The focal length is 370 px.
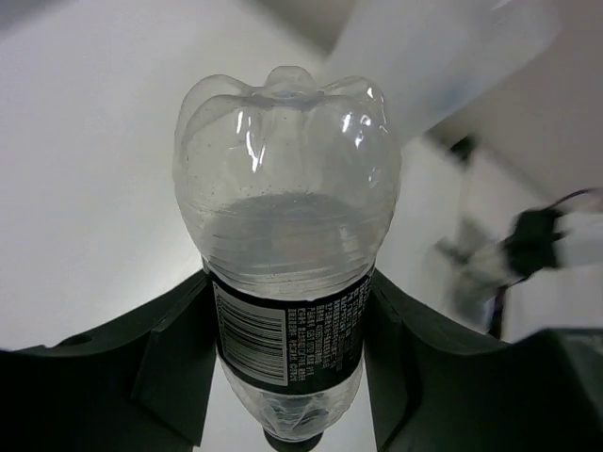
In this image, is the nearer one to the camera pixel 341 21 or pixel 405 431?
pixel 405 431

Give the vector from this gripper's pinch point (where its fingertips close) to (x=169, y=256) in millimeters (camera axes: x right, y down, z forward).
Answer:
(-152, 17, 282)

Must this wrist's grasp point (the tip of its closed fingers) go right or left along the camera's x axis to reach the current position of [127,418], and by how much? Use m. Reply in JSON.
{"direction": "left", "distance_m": 0.026}

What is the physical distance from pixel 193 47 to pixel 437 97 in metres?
0.38

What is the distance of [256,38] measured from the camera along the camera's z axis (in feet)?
2.13

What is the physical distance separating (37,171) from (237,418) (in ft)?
1.14

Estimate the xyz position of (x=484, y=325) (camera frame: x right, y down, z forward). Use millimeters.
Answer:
(290, 160, 591)

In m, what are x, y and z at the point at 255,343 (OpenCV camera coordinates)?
(-0.014, 0.033, 0.104)

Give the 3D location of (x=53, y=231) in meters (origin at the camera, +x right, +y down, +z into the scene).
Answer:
(-0.267, 0.005, 0.388)

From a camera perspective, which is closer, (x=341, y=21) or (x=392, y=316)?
(x=392, y=316)

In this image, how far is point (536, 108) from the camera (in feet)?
2.27

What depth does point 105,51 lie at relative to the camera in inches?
19.89

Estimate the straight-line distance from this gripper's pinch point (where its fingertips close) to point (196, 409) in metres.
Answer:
0.06

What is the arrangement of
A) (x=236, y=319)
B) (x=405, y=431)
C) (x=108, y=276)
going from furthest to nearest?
(x=108, y=276)
(x=236, y=319)
(x=405, y=431)

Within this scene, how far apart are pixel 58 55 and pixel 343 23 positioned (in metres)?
0.49

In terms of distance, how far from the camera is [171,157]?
48.4cm

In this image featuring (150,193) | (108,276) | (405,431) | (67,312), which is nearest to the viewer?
(405,431)

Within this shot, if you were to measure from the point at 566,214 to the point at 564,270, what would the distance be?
14.10 inches

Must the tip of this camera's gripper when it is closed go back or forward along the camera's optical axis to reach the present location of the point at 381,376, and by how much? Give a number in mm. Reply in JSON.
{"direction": "back", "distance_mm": 46}

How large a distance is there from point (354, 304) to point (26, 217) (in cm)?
41.4

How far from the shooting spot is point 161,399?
0.275 feet

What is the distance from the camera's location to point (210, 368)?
0.417ft

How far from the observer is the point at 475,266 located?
0.59 meters

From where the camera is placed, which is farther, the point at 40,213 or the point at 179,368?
the point at 40,213

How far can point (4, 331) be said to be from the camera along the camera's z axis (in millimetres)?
337

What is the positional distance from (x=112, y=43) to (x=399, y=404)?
0.60 metres

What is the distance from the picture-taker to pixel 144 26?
551mm
